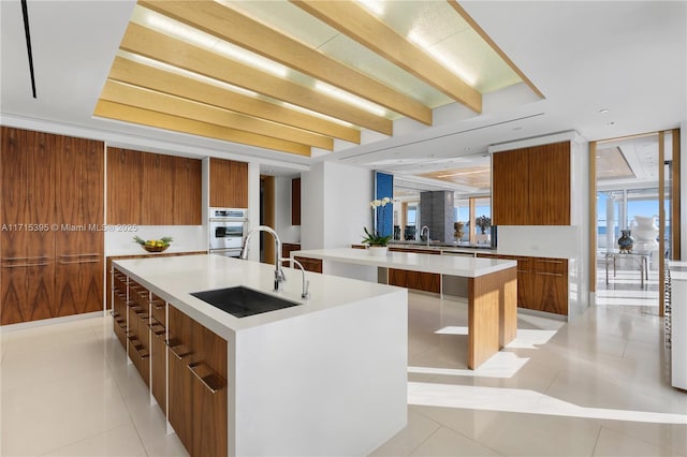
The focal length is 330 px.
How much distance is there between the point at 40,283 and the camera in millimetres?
4027

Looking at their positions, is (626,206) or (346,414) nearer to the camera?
(346,414)

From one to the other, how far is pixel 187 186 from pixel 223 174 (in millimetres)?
631

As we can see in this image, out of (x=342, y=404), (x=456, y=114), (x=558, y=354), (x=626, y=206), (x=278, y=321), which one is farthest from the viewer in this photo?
(x=626, y=206)

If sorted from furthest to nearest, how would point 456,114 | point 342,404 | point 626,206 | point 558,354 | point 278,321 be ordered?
point 626,206, point 456,114, point 558,354, point 342,404, point 278,321

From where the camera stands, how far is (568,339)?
3605 millimetres

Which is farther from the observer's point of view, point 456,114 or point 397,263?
point 456,114

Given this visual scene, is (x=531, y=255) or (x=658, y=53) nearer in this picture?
(x=658, y=53)

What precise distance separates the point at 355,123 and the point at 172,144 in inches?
112

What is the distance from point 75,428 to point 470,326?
292 cm

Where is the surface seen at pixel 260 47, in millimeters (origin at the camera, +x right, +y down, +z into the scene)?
(-606, -1318, 2406)

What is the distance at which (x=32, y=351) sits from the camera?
3.25 meters

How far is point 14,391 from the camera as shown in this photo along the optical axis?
97.4 inches

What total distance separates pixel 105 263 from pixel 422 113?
4651 mm

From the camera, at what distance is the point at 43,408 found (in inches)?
89.0

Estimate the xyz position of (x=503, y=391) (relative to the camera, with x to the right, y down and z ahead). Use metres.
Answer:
(1.21, 1.22, 2.49)

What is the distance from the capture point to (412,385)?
101 inches

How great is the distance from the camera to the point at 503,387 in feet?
8.32

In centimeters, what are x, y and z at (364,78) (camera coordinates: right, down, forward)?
(20, -145, 320)

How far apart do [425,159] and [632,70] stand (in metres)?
3.59

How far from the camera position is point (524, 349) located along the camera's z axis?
3336 mm

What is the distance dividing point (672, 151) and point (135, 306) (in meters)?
6.56

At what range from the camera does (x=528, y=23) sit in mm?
2088
